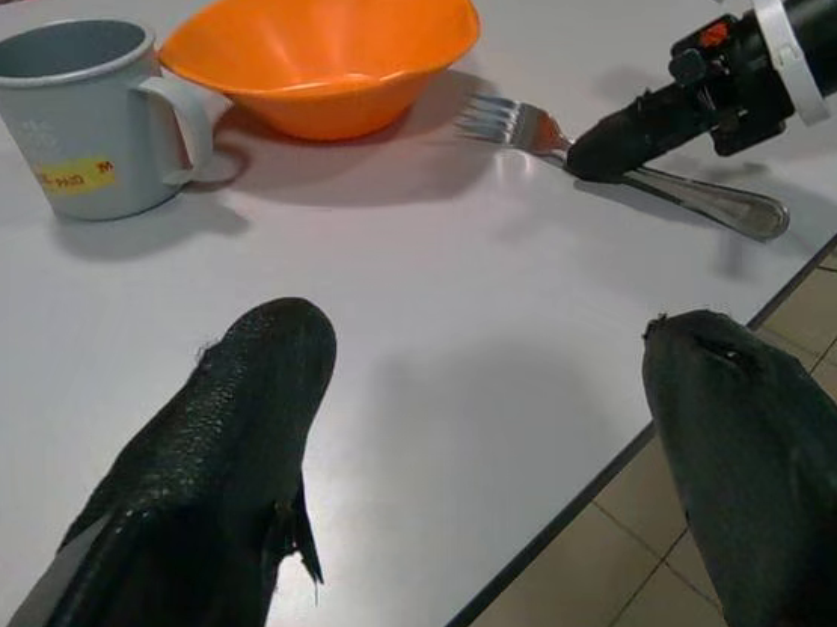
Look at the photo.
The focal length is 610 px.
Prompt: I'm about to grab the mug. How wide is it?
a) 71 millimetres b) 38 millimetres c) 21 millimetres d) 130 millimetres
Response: a

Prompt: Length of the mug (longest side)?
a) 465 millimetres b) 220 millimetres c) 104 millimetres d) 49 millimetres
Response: c

